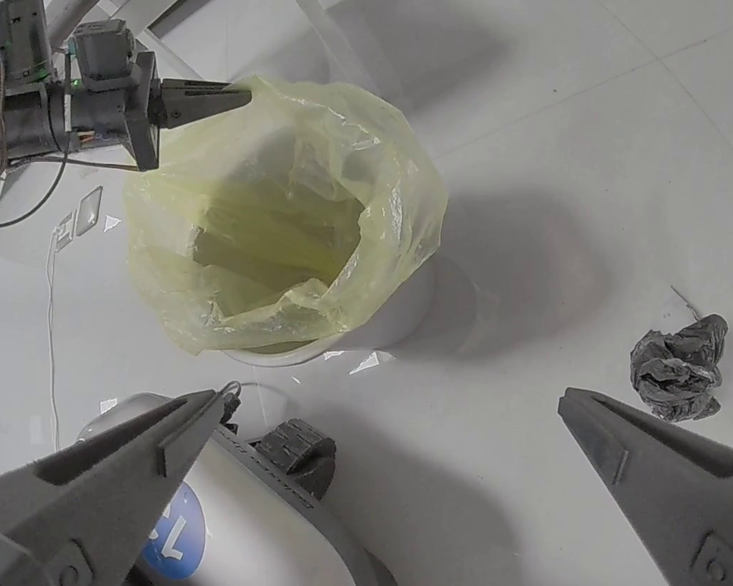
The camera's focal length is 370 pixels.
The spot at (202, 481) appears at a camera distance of 12.1 in.
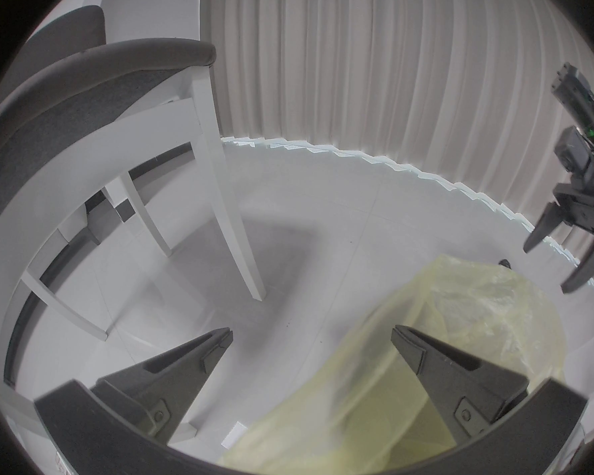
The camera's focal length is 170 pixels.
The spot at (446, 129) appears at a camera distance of 27.9 in.
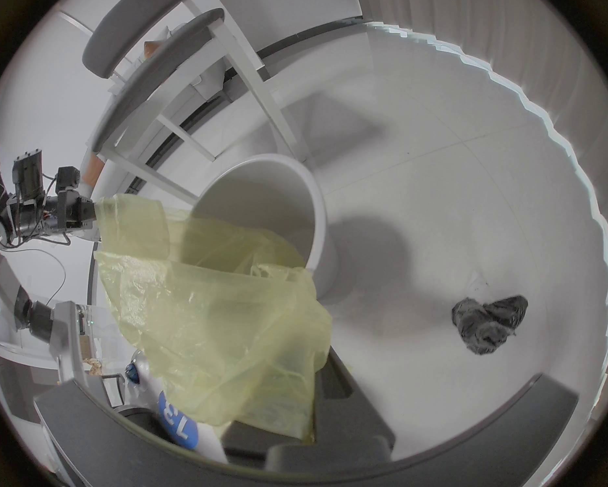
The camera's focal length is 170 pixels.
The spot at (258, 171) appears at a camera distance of 8.9 in.
